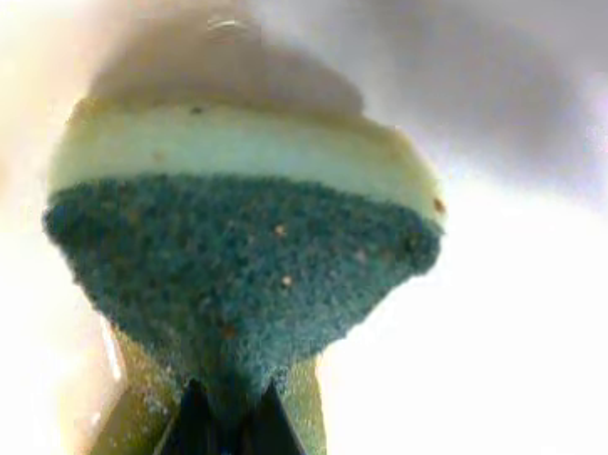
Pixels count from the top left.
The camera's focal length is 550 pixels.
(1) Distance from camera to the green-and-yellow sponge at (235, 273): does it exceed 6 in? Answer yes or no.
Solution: no
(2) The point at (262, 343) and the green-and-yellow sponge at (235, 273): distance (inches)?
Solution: 0.5 in
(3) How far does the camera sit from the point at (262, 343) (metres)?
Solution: 0.081 m
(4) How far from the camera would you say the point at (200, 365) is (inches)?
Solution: 3.1 in
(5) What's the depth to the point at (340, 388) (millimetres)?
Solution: 119 mm
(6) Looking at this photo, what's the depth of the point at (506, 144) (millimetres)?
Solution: 109 mm
